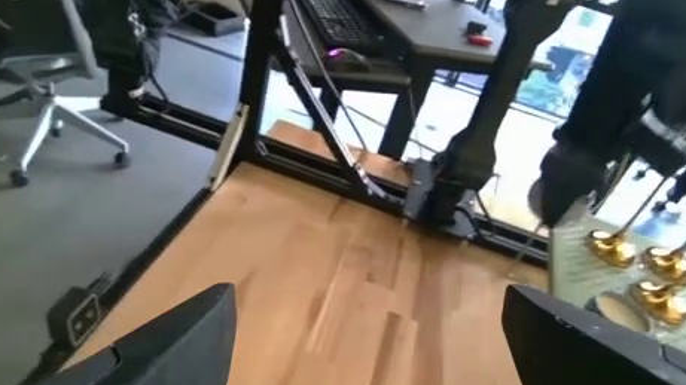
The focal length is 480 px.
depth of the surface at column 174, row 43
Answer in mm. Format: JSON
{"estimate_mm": 3269}
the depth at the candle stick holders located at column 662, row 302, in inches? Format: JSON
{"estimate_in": 22.2}
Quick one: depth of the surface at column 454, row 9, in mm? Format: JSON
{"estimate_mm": 1568}
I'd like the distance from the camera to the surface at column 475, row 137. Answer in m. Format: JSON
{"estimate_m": 0.745}
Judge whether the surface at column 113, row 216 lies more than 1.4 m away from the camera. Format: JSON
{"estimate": true}
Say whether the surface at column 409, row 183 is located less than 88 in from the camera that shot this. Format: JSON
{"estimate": true}
